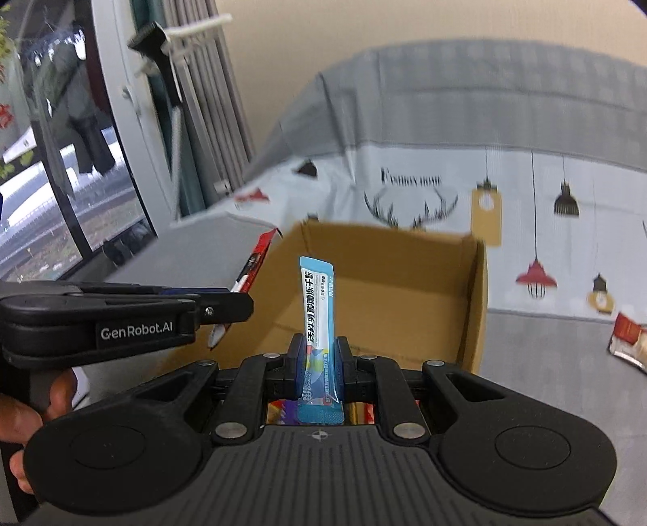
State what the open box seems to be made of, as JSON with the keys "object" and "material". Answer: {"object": "open box", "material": "cardboard"}
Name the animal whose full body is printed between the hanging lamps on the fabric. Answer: No full animal, just antlers.
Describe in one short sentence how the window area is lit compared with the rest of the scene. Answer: Daylight comes in through the window at the left, making the view outside brighter than much of the room.
What is the depth separation between the spot at pixel x=343, y=334 and the spot at pixel x=339, y=246, the farther of the two (inches)? Answer: 2.5 inches.
